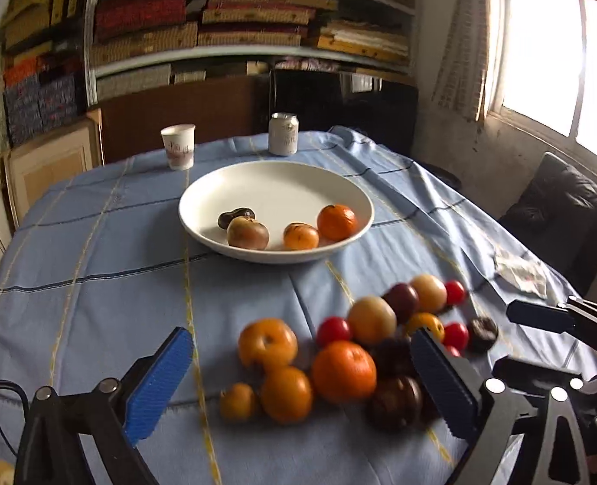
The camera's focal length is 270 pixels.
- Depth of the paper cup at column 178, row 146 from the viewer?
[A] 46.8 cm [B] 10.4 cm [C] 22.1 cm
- [A]
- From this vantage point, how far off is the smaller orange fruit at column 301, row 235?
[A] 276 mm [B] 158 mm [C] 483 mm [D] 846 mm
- [A]
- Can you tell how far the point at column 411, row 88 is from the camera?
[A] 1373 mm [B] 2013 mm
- [A]
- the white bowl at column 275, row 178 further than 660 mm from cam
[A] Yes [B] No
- [B]
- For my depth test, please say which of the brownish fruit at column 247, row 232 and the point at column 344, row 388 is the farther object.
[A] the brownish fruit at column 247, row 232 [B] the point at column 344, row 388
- [A]
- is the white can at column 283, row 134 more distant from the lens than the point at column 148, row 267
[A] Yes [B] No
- [A]
